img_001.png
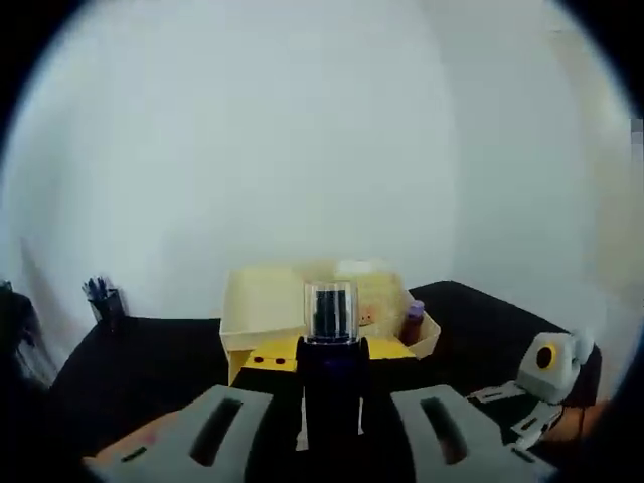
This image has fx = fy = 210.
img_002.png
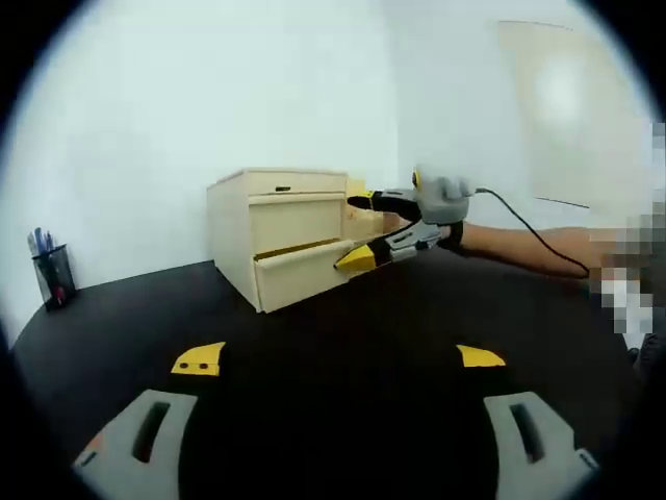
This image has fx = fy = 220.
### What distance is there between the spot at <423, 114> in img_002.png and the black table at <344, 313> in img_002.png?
That's roughly 83.7 cm.

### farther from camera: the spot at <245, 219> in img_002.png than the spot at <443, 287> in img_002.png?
no

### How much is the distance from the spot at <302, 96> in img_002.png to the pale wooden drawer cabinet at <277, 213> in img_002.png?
45.5 cm

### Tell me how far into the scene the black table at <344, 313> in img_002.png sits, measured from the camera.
It's roughly 21.9 cm from the lens.

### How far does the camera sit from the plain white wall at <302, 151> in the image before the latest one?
It's 45.0 cm away.

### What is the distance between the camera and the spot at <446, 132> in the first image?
Roughly 58.0 cm from the viewpoint.

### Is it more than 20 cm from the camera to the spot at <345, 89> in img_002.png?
yes

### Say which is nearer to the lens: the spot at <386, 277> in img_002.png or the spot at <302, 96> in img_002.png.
The spot at <386, 277> in img_002.png is nearer.

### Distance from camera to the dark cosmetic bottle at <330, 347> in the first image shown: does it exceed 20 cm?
no

